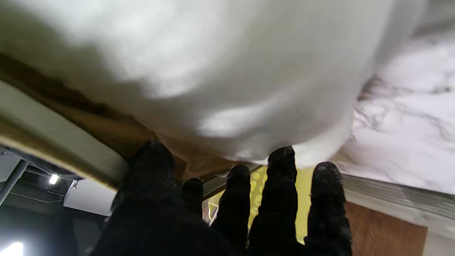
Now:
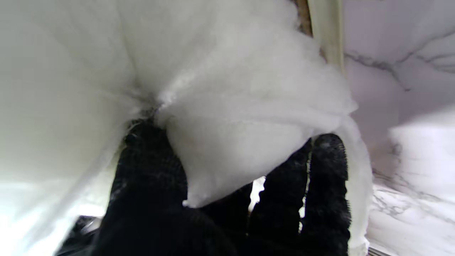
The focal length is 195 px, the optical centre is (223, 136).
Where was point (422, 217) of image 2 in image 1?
[400, 120]
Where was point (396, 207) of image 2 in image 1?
[376, 116]
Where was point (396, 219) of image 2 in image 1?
[377, 131]
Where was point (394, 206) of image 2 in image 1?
[374, 116]
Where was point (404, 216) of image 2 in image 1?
[385, 124]
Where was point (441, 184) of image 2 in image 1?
[409, 70]
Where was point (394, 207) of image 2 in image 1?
[374, 117]
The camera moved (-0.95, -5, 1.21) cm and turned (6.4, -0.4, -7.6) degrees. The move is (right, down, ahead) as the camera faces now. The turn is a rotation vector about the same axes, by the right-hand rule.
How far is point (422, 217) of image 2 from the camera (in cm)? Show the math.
Match in image 1: (400, 120)
Lens distortion: too large to triangulate
Depth by eye: about 19.0 cm
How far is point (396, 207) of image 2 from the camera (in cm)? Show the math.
Match in image 1: (376, 116)
Lens distortion: small
Without the rotation = (376, 116) rotated by (-6.4, 0.4, 7.6) degrees = (378, 158)
Shift in y = 158 - 207 = -49 px
Pixels from centre = 158 - 136 = 22 px
Depth = (focal length * move down - pixels from centre * move ahead) / shift = (195 * (-5) - 22 * 1.21) / (-49) = (-975 - 26.62) / (-49) = -1001.62 / (-49) = 20.4 cm
